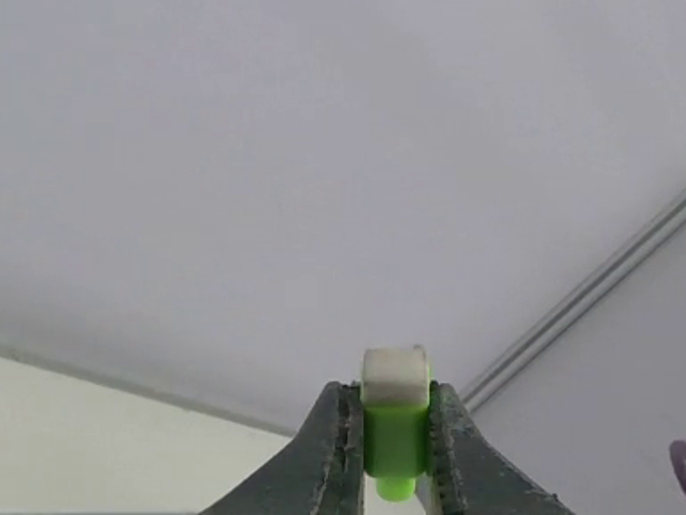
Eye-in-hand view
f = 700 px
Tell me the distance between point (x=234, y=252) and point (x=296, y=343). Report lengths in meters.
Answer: approx. 0.159 meters
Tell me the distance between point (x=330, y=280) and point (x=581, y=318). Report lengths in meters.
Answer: approx. 0.418 meters
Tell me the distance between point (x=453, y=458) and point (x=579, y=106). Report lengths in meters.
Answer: approx. 0.687 meters
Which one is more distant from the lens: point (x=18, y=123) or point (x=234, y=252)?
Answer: point (x=234, y=252)
